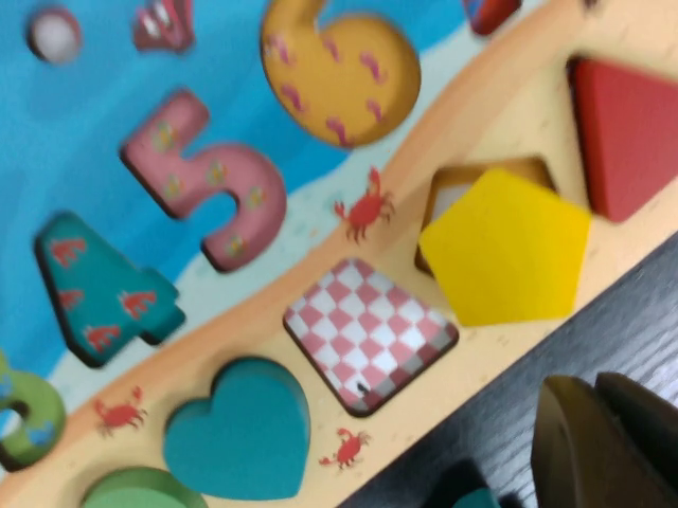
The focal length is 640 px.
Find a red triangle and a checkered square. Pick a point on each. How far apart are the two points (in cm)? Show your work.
Red triangle: pixel (625, 106), depth: about 12.8 cm
Checkered square: pixel (366, 332), depth: about 14.7 cm
Offset in the image plane: about 6.9 cm
Depth offset = 14.7 - 12.8 = 1.9 cm
Distance = sqrt(offset in the image plane^2 + depth offset^2) = sqrt(6.9^2 + 1.9^2) = 7.2 cm
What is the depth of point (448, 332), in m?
0.148
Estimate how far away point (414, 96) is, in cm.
13.5
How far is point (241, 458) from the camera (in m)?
0.145
